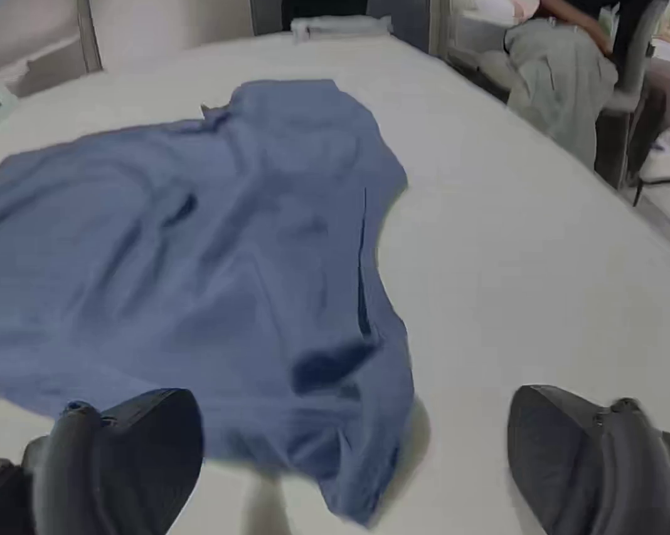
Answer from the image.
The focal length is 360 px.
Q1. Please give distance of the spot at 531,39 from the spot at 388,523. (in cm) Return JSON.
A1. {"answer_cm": 101.5}

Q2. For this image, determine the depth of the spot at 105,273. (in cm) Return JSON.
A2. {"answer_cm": 23.5}

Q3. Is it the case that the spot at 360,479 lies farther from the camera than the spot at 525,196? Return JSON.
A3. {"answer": false}

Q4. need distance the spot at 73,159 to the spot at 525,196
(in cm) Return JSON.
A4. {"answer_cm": 55.3}

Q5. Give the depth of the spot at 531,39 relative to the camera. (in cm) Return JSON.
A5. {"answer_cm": 69.3}

